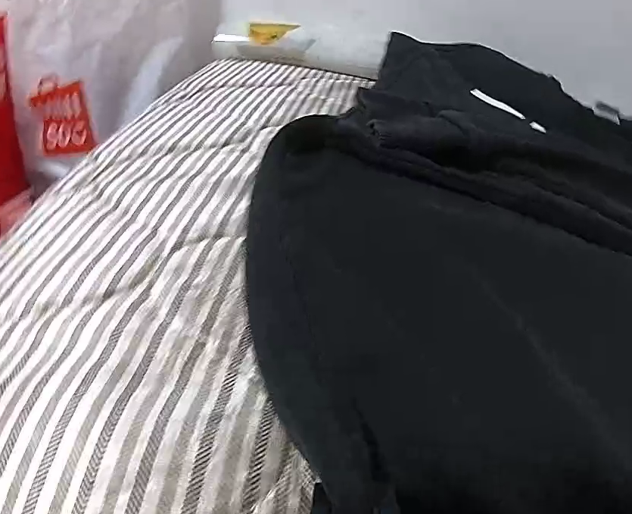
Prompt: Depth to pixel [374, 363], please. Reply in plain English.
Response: The distance between the lens and pixel [374, 363] is 0.146 meters.

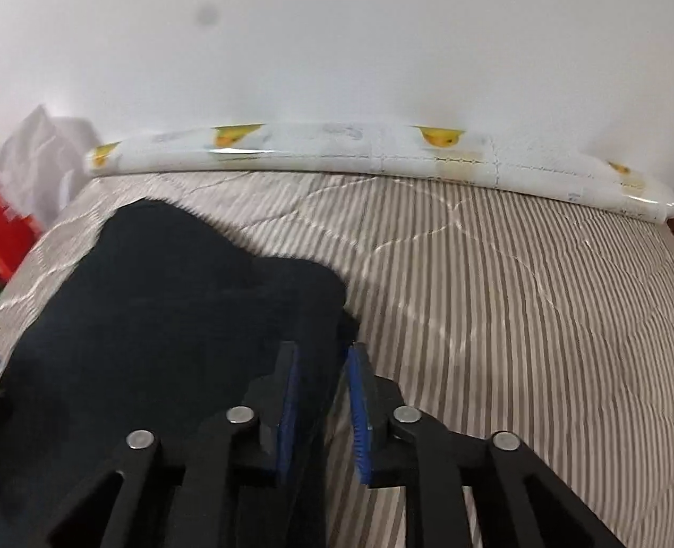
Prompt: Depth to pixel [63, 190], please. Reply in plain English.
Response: The distance between the lens and pixel [63, 190] is 0.415 meters.

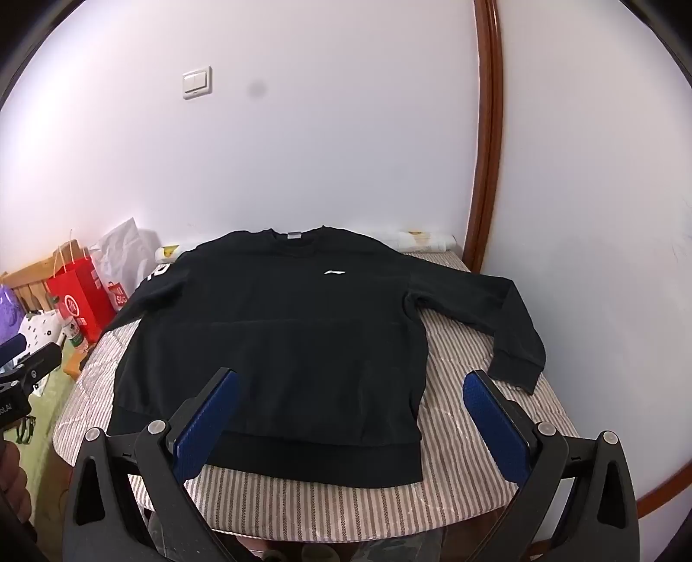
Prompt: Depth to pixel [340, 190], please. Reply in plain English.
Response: The distance between the lens and pixel [340, 190] is 0.684 meters.

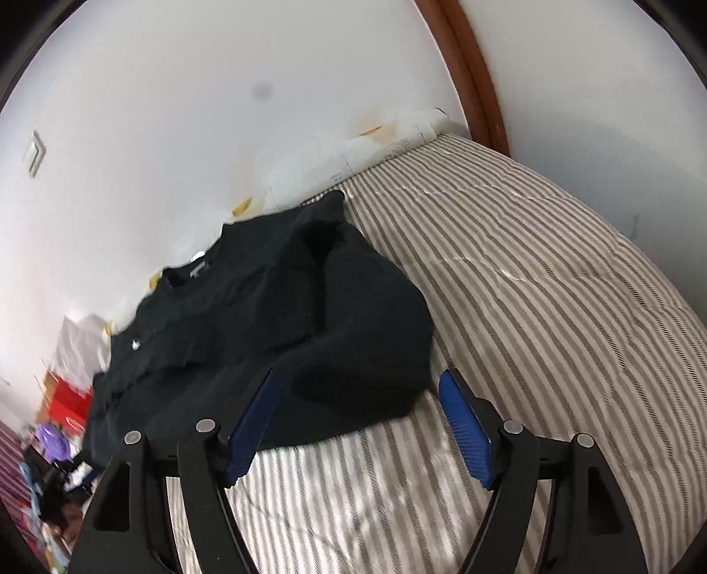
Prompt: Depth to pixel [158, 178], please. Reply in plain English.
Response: The distance between the lens and pixel [158, 178] is 0.343 meters.

